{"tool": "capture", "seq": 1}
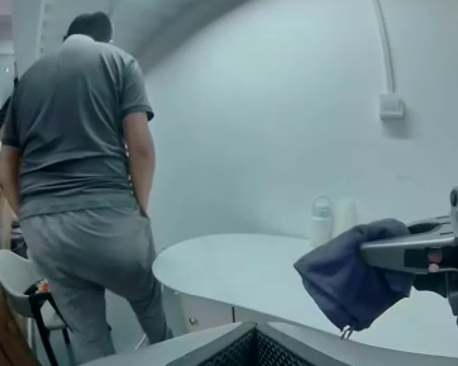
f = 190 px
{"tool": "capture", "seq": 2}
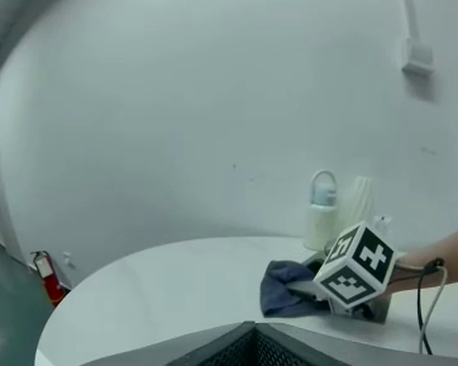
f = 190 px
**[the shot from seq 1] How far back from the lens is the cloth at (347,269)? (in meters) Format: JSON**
{"estimate_m": 0.175}

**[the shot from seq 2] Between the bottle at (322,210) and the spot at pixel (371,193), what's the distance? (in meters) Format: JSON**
{"estimate_m": 0.141}

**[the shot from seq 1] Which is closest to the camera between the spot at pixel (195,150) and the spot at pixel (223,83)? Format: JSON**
{"estimate": "spot at pixel (223,83)"}

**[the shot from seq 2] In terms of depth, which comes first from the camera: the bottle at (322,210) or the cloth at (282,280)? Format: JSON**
{"estimate": "cloth"}

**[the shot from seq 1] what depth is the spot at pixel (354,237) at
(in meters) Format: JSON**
{"estimate_m": 0.183}

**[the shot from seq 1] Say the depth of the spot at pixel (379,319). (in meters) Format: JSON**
{"estimate_m": 0.260}

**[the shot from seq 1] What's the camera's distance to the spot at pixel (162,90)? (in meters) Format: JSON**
{"estimate_m": 1.705}

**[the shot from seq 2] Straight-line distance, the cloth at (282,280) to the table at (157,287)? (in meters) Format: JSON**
{"estimate_m": 0.258}

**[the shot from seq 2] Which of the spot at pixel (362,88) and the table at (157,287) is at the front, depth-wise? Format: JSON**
{"estimate": "table at (157,287)"}

